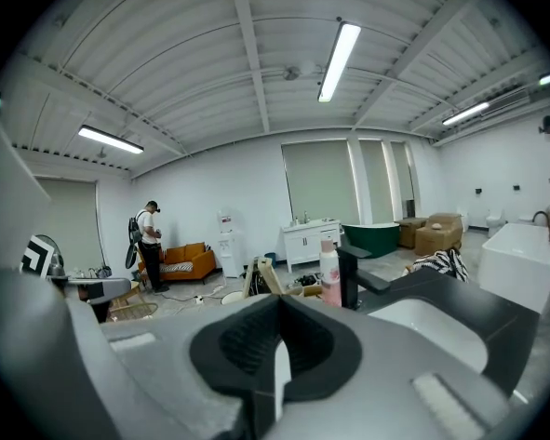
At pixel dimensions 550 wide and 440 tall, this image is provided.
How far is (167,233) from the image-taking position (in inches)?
115.76

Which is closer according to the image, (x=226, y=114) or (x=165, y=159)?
(x=226, y=114)

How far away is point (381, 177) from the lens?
284.0 centimetres

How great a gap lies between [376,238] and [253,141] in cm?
314.0

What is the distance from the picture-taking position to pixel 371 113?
2255mm

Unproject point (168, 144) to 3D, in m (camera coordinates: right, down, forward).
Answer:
(-2.062, -1.475, 2.212)

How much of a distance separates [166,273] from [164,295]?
0.536 meters

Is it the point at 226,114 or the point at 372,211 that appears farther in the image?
the point at 372,211

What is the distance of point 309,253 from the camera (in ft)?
7.762

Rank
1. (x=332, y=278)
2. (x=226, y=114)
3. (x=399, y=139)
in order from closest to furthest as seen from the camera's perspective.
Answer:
(x=332, y=278)
(x=226, y=114)
(x=399, y=139)

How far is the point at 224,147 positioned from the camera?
2.846 metres

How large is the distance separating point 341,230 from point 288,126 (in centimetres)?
236.6

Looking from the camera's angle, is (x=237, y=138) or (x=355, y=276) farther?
(x=237, y=138)

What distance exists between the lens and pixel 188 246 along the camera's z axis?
2777 mm

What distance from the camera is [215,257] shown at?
9.599 feet

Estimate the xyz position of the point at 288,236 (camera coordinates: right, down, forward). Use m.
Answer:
(0.221, 0.285, 2.365)

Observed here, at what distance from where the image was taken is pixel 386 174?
9.303 ft

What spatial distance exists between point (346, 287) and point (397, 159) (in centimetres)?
431.7

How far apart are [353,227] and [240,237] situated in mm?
2230

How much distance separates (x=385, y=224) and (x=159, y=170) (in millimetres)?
5458

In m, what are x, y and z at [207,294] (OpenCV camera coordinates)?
(-1.080, 1.175, 1.969)

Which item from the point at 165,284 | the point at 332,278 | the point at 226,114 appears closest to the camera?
the point at 332,278

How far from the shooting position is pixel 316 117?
2504 mm
